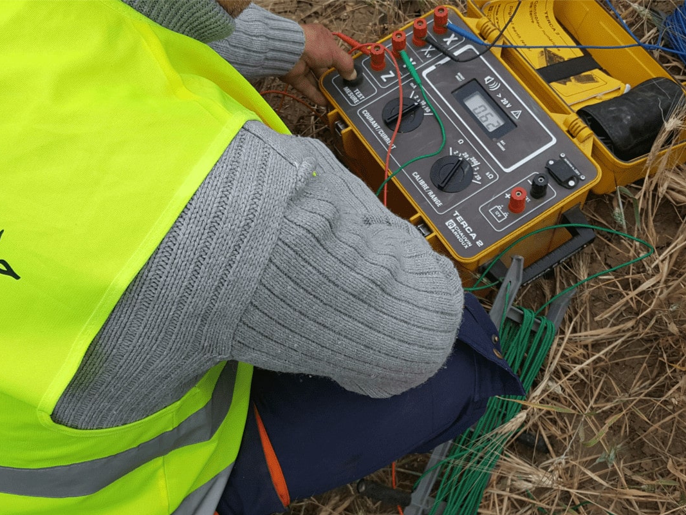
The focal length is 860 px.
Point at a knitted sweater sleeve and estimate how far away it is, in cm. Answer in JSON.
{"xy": [349, 285], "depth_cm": 71.4}
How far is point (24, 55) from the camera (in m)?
0.649
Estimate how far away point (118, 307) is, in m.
0.633
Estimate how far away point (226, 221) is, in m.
0.636
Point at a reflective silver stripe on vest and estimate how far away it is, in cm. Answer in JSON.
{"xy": [42, 476], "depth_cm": 74.1}
